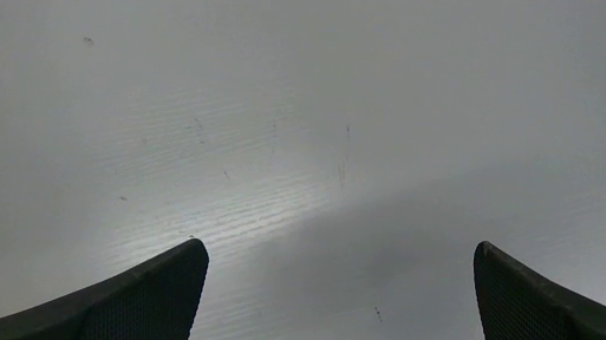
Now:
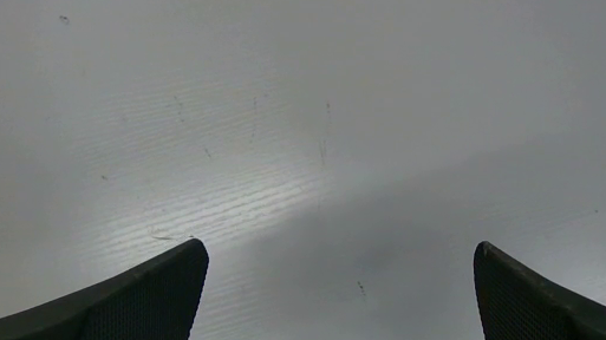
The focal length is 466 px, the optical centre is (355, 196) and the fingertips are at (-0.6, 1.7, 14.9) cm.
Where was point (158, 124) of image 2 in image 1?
[178, 145]
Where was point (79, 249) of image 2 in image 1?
[95, 268]
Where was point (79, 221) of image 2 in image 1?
[97, 241]
